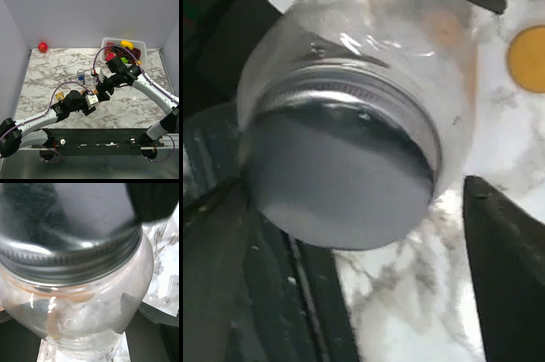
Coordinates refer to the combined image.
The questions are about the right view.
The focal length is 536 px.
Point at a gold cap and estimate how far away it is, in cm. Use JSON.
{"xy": [541, 58], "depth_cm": 31.0}
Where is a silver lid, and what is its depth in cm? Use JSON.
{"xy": [337, 173], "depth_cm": 13.4}
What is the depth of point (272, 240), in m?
0.401
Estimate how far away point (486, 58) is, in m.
0.330
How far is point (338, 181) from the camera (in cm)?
13.6
